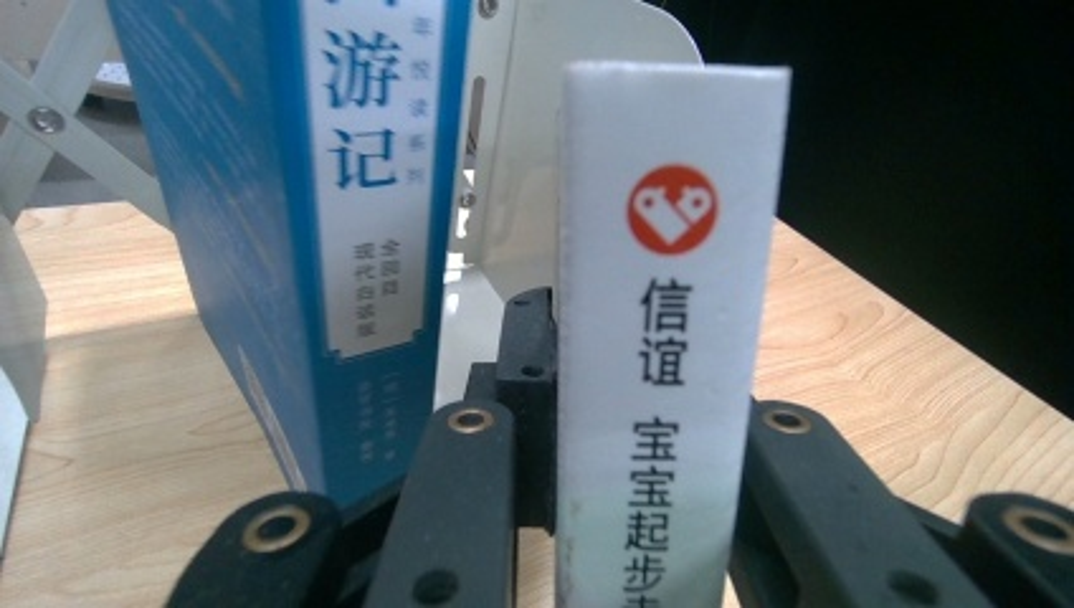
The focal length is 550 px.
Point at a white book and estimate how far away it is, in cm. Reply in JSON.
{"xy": [672, 127], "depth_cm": 4.8}
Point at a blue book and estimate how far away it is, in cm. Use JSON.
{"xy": [300, 95], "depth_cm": 7.5}
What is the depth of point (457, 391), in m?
0.260
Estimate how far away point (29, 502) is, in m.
0.189
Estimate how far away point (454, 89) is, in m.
0.085
